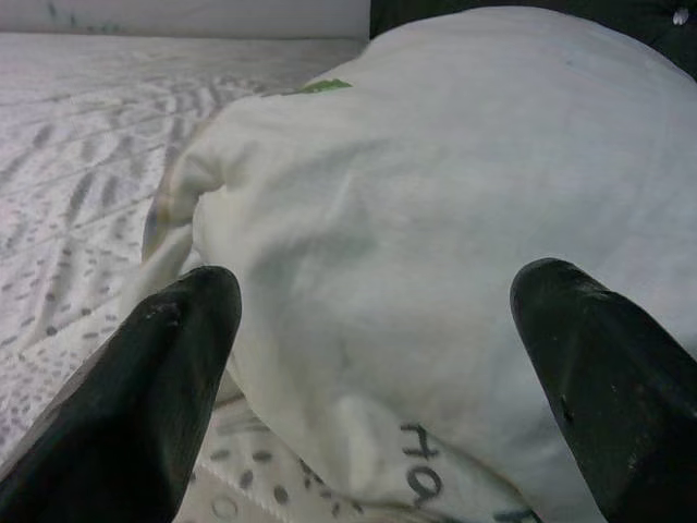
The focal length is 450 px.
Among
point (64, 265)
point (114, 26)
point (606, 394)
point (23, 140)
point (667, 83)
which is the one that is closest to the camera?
point (606, 394)

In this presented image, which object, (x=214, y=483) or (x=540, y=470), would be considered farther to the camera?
(x=214, y=483)

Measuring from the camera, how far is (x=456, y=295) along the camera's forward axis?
0.172m

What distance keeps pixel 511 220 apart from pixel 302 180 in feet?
0.293

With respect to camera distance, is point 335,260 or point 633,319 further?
point 335,260

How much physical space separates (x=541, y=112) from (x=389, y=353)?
0.407ft

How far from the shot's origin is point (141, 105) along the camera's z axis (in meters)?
0.658

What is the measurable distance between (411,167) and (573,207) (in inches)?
2.57

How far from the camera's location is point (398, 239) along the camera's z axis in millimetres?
183

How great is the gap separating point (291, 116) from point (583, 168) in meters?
0.134

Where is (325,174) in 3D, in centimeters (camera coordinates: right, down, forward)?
(-1.2, -3.7, 19.5)

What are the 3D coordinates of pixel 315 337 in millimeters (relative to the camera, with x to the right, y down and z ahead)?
(-16, 33, 191)

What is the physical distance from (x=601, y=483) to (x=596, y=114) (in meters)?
0.169

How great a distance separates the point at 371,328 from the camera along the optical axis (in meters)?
0.183

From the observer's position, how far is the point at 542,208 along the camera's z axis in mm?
171

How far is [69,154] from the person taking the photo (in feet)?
1.599

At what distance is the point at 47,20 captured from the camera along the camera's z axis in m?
1.078

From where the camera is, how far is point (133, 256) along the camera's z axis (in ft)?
1.091

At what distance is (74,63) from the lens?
854 millimetres

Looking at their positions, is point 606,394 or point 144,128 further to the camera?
point 144,128

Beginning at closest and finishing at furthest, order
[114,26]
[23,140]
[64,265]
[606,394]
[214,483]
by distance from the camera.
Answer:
[606,394] < [214,483] < [64,265] < [23,140] < [114,26]

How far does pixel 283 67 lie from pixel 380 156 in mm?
840

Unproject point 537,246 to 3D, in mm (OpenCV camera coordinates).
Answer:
(70, -5, 167)
